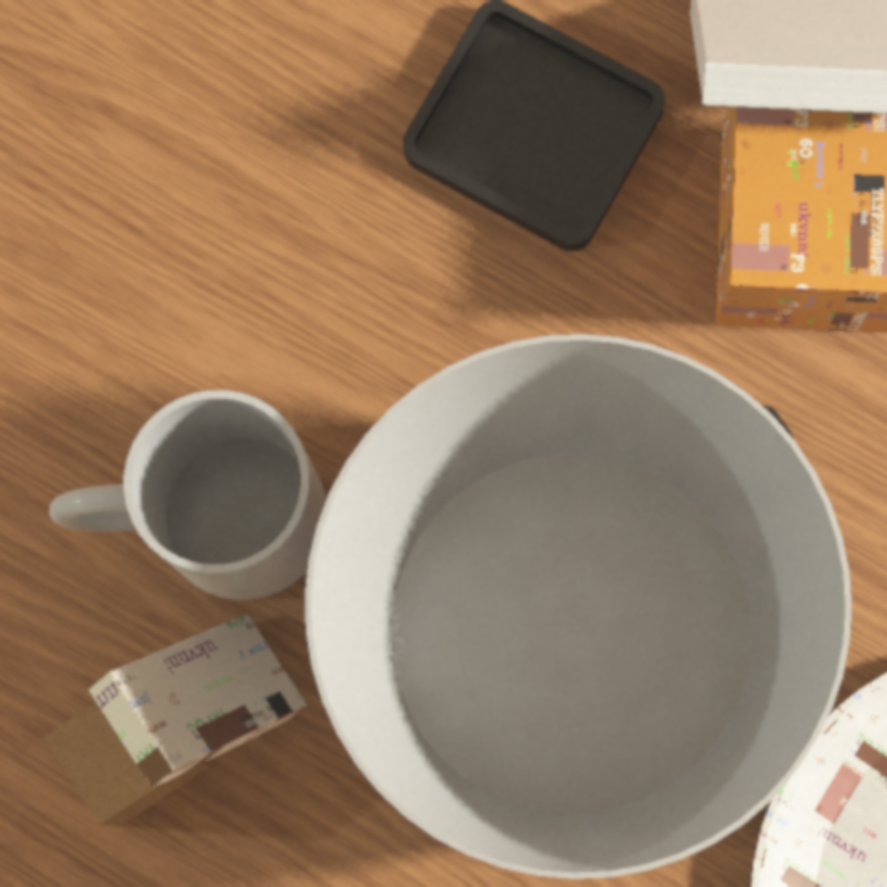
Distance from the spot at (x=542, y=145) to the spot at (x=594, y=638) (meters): 0.22m
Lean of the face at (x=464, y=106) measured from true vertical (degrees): 90°
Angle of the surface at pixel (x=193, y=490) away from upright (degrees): 90°
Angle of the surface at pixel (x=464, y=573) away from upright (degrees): 90°
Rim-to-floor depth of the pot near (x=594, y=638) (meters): 0.12m
